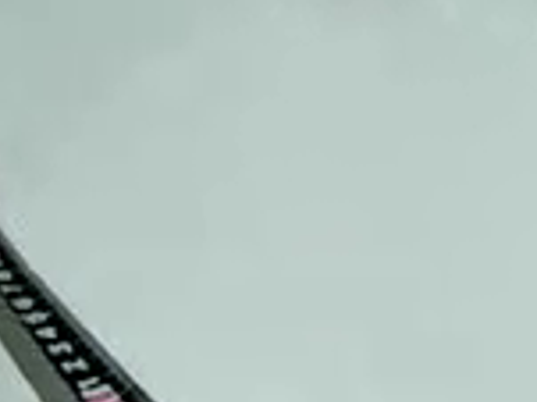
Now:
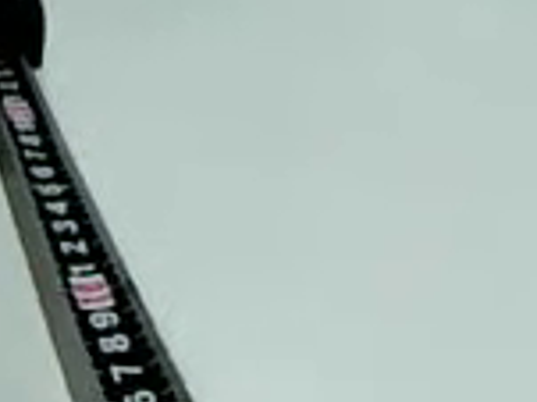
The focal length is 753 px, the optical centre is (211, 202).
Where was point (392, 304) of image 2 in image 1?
[358, 356]
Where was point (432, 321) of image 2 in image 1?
[395, 363]
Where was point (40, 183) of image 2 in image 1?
[24, 313]
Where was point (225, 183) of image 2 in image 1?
[186, 281]
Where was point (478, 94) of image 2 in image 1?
[384, 160]
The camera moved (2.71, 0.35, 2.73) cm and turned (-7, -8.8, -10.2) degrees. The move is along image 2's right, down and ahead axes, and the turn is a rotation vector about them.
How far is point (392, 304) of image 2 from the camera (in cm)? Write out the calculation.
Match in image 1: (358, 356)
Lens distortion: small
Without the rotation = (358, 356) rotated by (7, 8.8, 10.2) degrees = (455, 301)
Disparity in x = 455 - 392 = 63 px
Pixels from centre = 455 - 211 = 244 px
Depth = (focal length × move right - pixels from centre × move ahead) / disparity = (753 × 2.71 - 244 × 2.73) / 63 = (2040.63 - 666.12) / 63 = 1374.51 / 63 = 21.8 cm
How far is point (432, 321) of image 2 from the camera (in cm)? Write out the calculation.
Match in image 1: (395, 363)
Lens distortion: too large to triangulate
Estimated depth ≈ 21.4 cm
